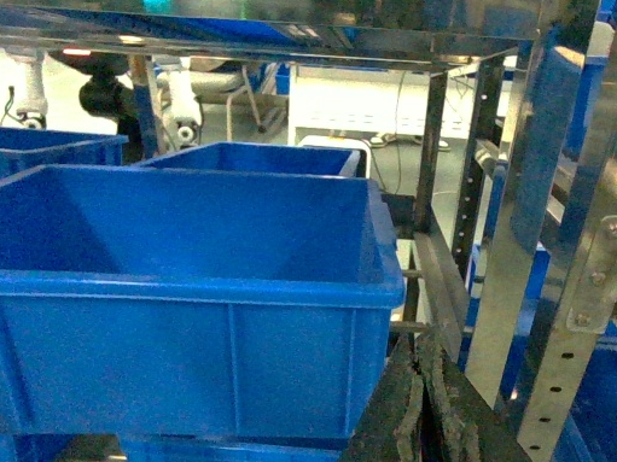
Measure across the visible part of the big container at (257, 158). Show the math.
True size ~ 36.4 cm
Edge pixels: (173, 154), (358, 163)
Size in pixels = sqrt((358 - 173)**2 + (163 - 154)**2) = 185 px
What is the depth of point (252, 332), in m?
0.387
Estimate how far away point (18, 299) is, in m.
0.366
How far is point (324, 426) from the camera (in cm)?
43.5
